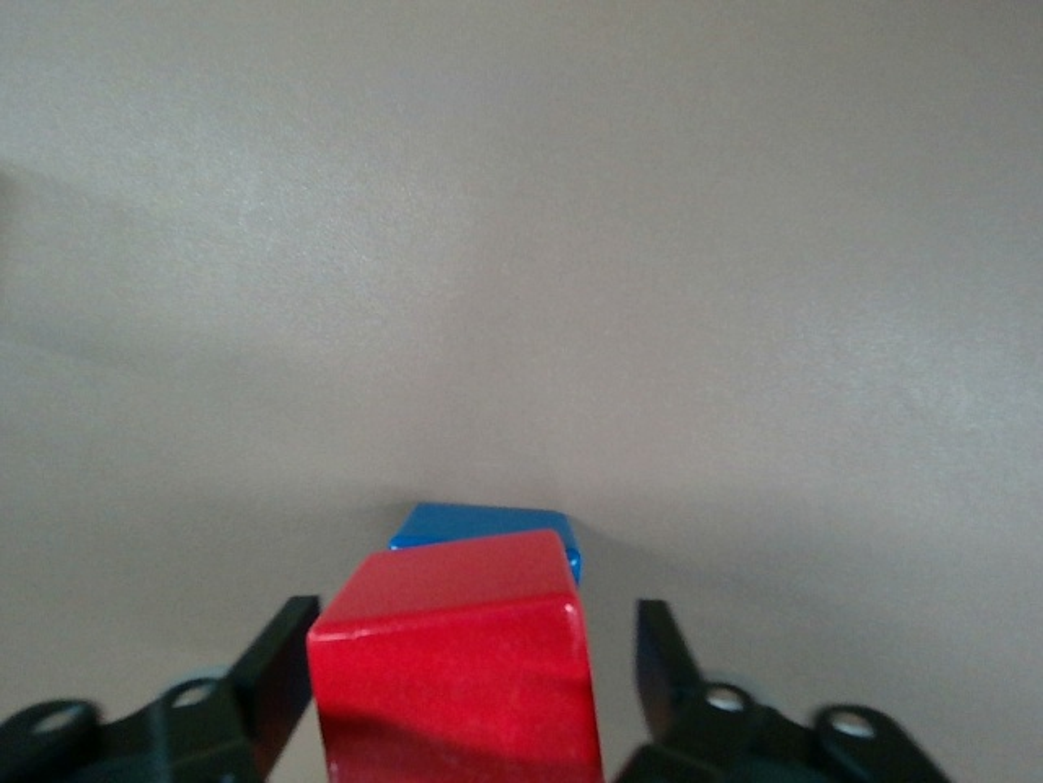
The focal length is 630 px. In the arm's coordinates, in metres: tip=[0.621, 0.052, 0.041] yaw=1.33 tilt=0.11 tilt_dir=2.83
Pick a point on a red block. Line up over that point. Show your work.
Red block: pixel (447, 653)
Going straight down, the gripper lands at: (484, 624)
Offset right in the picture: about -0.005 m
Offset up in the picture: about 0.014 m (as if seen from straight overhead; perspective puts the point's pixel below the landing spot)
Picture right, in the arm's axes = (cos(yaw), sin(yaw)) = (cos(1.33), sin(1.33)) = (0.238, 0.971)
Picture up, in the arm's axes = (-sin(yaw), cos(yaw)) = (-0.971, 0.238)
Move = offset right * picture right + offset up * picture up = -0.005 * (0.238, 0.971) + 0.014 * (-0.971, 0.238) = (-0.015, -0.002) m
New position = tip + move = (0.621, 0.052) + (-0.015, -0.002) = (0.606, 0.050) m
Length of the move = sqrt((-0.015)^2 + (-0.002)^2) = 0.015 m
Already lined up (within 0.02 m)? 0.015 < 0.02, so yes
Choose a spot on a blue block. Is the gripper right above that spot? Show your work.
Blue block: pixel (435, 522)
Going straight down, the gripper lands at: (484, 624)
Offset right in the picture: about -0.016 m
Offset up in the picture: about 0.022 m
Picture right, in the arm's axes = (cos(yaw), sin(yaw)) = (cos(1.33), sin(1.33)) = (0.238, 0.971)
Picture up, in the arm's axes = (-sin(yaw), cos(yaw)) = (-0.971, 0.238)
Move = offset right * picture right + offset up * picture up = -0.016 * (0.238, 0.971) + 0.022 * (-0.971, 0.238) = (-0.025, -0.010) m
New position = tip + move = (0.621, 0.052) + (-0.025, -0.010) = (0.596, 0.042) m
Length of the move = sqrt((-0.025)^2 + (-0.010)^2) = 0.027 m
Lined up (within 0.02 m)? 0.027 >= 0.02, so no
